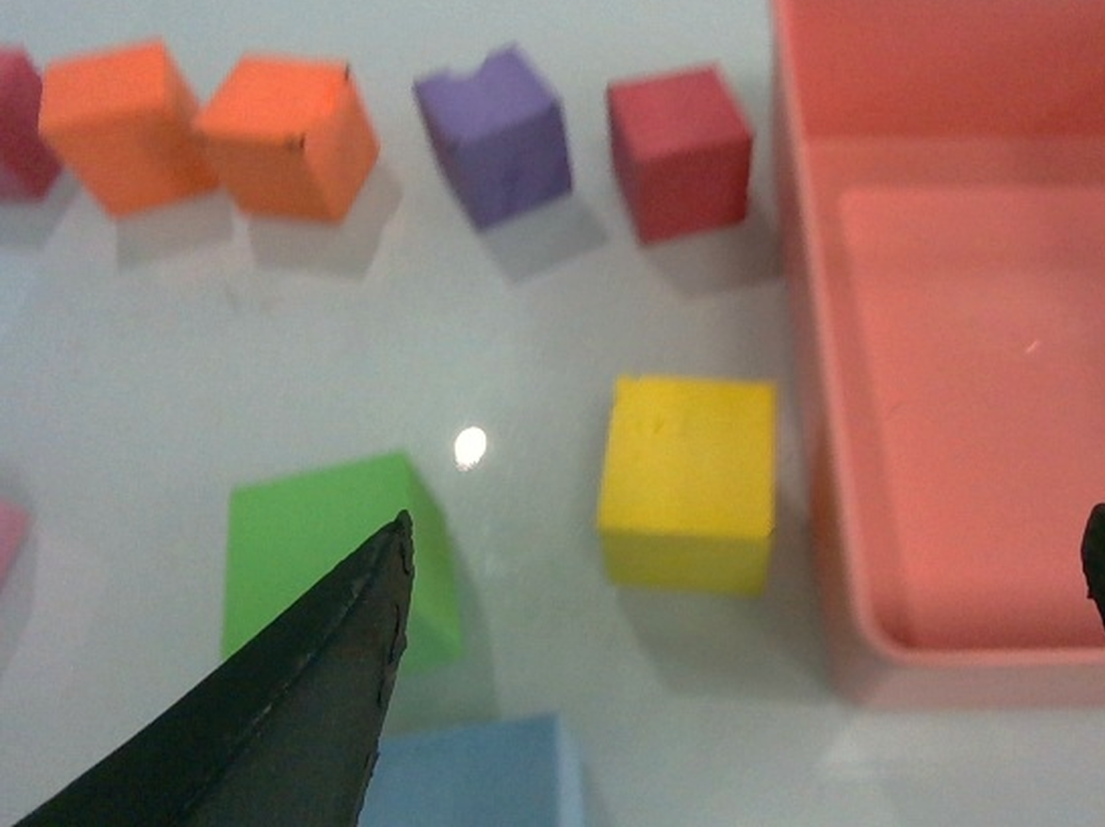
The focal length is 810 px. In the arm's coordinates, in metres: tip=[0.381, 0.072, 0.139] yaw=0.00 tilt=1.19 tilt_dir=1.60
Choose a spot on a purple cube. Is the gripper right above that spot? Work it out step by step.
Purple cube: at (496, 130)
Going straight down, the gripper lands at: (699, 818)
Error right in the image ≈ -0.091 m
Error up in the image ≈ 0.281 m
Image right, in the arm's axes = (cos(yaw), sin(yaw)) = (cos(0.00), sin(0.00)) = (1.000, 0.000)
Image up, in the arm's axes = (-sin(yaw), cos(yaw)) = (0.000, 1.000)
Move = error right × image right + error up × image up = -0.091 × (1.000, 0.000) + 0.281 × (0.000, 1.000) = (-0.091, 0.281) m
Target = tip + move = (0.381, 0.072) + (-0.091, 0.281) = (0.290, 0.353) m
Distance to move = √((-0.091)² + 0.281²) = 0.295 m
Lined up (within 0.02 m)? 0.295 ≥ 0.02, so no
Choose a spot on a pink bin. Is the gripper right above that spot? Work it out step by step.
Pink bin: at (1037, 160)
Going straight down, the gripper lands at: (699, 818)
Error right in the image ≈ 0.198 m
Error up in the image ≈ 0.320 m
Image right, in the arm's axes = (cos(yaw), sin(yaw)) = (cos(0.00), sin(0.00)) = (1.000, 0.000)
Image up, in the arm's axes = (-sin(yaw), cos(yaw)) = (0.000, 1.000)
Move = error right × image right + error up × image up = 0.198 × (1.000, 0.000) + 0.320 × (0.000, 1.000) = (0.198, 0.320) m
Target = tip + move = (0.381, 0.072) + (0.198, 0.320) = (0.579, 0.392) m
Distance to move = √(0.198² + 0.320²) = 0.376 m
Lined up (within 0.02 m)? 0.376 ≥ 0.02, so no
